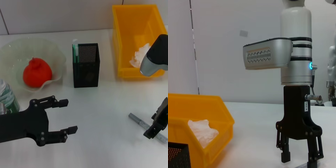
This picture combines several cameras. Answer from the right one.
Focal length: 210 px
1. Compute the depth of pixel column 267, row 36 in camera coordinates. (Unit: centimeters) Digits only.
76.8
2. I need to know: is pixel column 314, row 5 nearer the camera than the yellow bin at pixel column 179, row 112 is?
No.
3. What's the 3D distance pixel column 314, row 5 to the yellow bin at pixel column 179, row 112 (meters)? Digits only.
2.158
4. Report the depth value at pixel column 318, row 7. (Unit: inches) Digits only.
90.0
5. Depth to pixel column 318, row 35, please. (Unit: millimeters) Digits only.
2359
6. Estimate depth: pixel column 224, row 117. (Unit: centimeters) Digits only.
49.5
